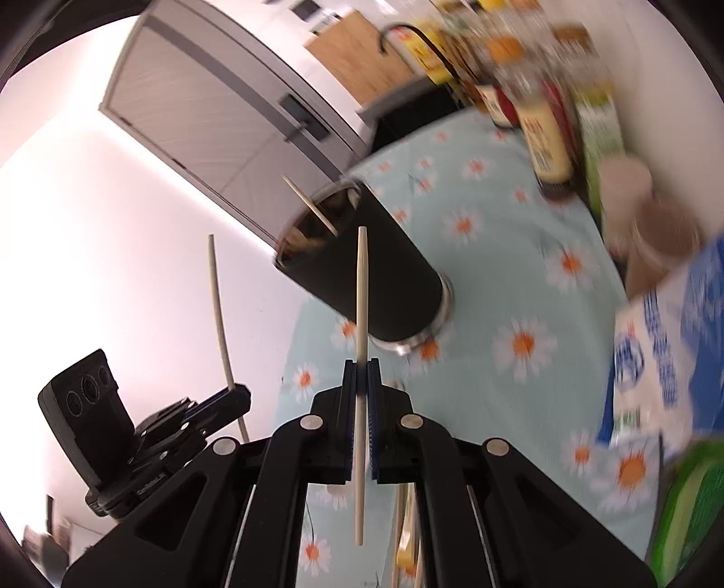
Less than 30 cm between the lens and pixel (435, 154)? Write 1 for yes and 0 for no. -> 0
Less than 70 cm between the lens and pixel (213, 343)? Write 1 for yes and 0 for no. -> 0
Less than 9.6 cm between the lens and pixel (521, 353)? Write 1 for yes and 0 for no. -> 0
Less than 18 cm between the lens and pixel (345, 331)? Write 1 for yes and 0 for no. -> 0
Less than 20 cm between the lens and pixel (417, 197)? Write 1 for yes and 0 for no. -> 0
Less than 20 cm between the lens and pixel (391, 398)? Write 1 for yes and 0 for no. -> 1
